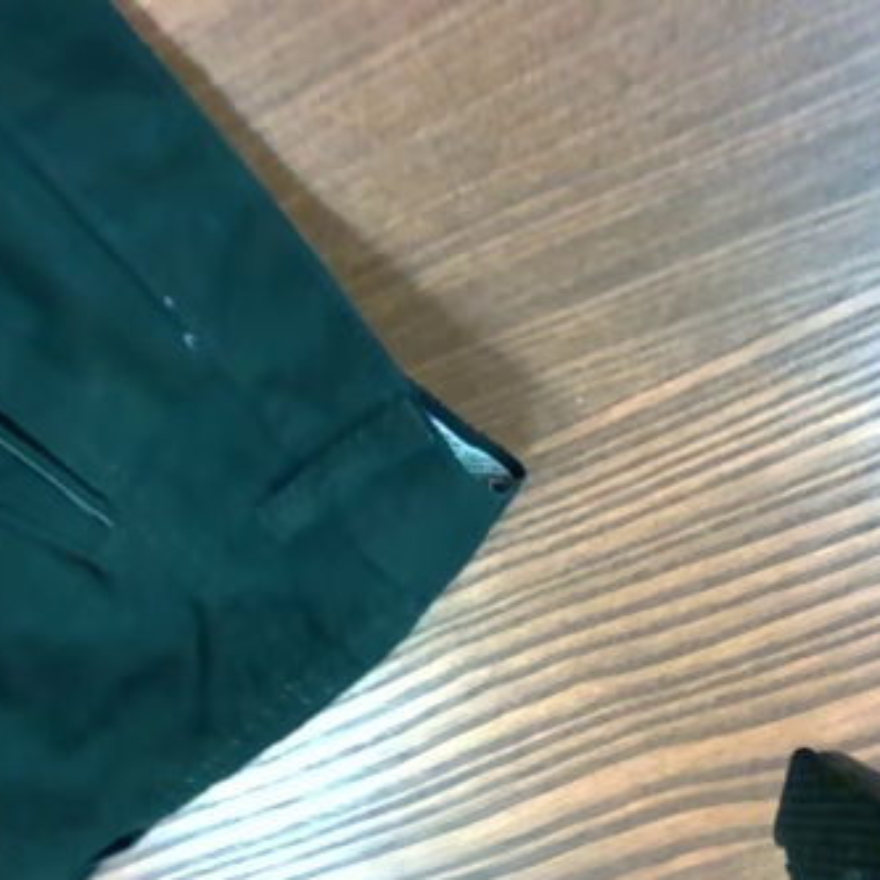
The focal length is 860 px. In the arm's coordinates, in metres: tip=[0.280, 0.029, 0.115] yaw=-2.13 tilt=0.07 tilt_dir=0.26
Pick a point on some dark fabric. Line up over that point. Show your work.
Dark fabric: at (19, 492)
Going straight down, the gripper lands at: (424, 434)
Error right in the image ~ -0.106 m
Error up in the image ~ -0.021 m
Image right, in the arm's axes = (cos(yaw), sin(yaw)) = (cos(-2.13), sin(-2.13)) = (-0.531, -0.848)
Image up, in the arm's axes = (-sin(yaw), cos(yaw)) = (0.848, -0.531)
Move = error right * image right + error up * image up = -0.106 * (-0.531, -0.848) + (-0.021) * (0.848, -0.531) = (0.038, 0.101) m
New position = tip + move = (0.280, 0.029) + (0.038, 0.101) = (0.318, 0.130) m
Distance to move = sqrt(0.038**2 + 0.101**2) = 0.108 m
Lined up already (within 0.02 m)? 0.108 >= 0.02, so no
